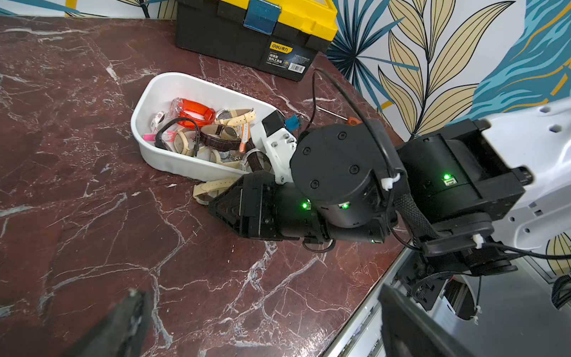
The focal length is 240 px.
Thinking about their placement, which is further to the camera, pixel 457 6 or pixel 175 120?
pixel 457 6

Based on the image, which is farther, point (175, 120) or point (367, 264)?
point (367, 264)

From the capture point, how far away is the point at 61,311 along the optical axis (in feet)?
0.777

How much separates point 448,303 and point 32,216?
2.155ft

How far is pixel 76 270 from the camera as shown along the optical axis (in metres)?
0.257

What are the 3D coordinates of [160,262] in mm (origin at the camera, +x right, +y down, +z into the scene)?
(-162, 101, 299)

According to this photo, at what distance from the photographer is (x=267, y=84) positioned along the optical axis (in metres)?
0.588

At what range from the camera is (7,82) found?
1.027ft

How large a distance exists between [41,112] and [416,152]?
48.9 cm

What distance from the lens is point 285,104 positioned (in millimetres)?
578

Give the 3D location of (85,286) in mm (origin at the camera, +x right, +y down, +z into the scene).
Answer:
(-225, 113, 254)

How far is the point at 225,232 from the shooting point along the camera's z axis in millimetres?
358

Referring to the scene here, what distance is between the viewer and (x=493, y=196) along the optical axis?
0.593ft

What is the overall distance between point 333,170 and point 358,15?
76.6 centimetres

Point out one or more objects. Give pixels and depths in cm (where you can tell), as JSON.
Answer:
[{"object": "white barcode", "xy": [296, 68], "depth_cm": 60.7}, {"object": "yellow-and-black toolbox", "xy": [252, 14], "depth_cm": 46.7}, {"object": "watch", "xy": [215, 187]}]

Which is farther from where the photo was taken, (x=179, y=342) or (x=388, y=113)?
(x=388, y=113)

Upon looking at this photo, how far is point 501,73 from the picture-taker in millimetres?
581

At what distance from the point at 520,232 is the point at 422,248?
245 mm
